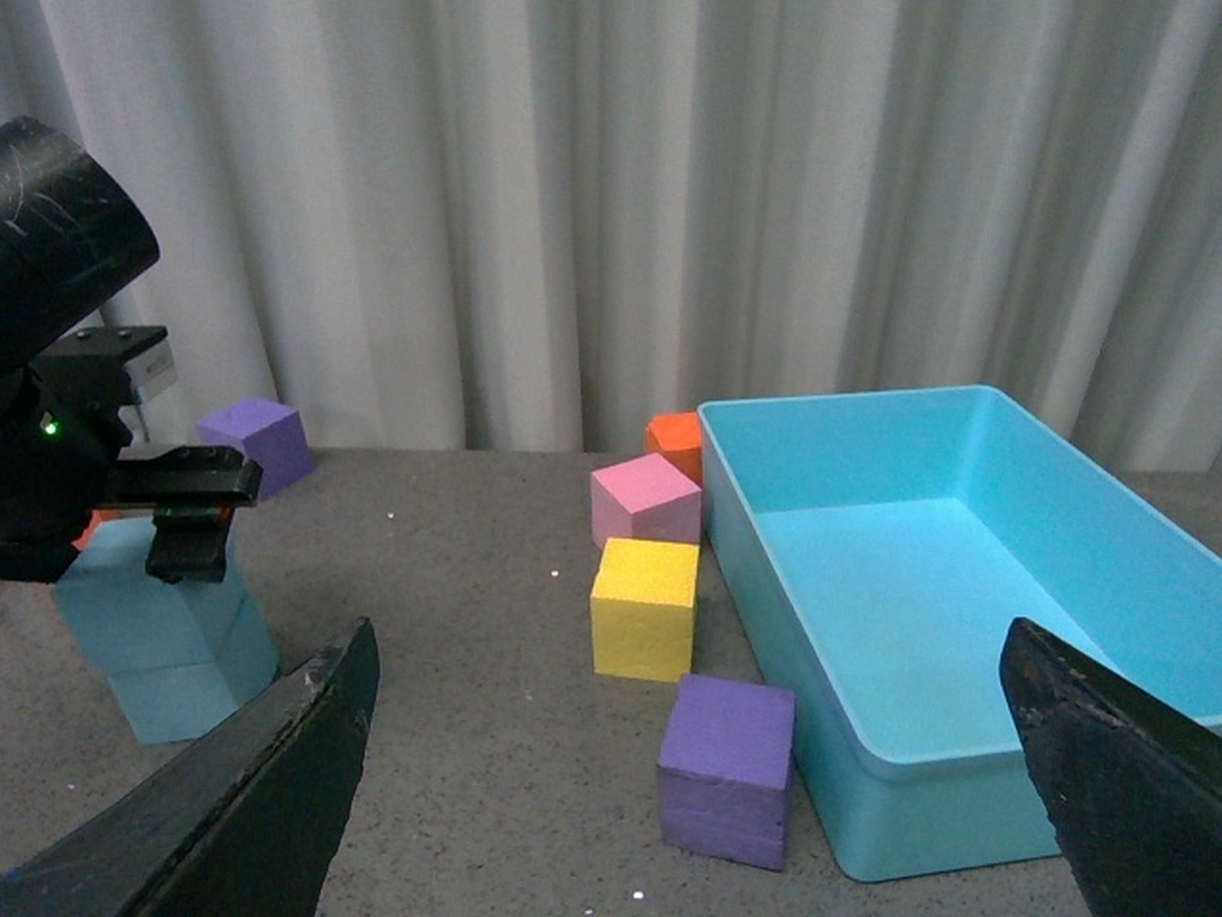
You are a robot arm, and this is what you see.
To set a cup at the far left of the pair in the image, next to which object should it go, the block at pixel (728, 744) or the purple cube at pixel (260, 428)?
the purple cube
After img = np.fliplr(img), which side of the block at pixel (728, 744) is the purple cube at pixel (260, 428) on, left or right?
right
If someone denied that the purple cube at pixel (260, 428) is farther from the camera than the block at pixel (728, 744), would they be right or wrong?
wrong
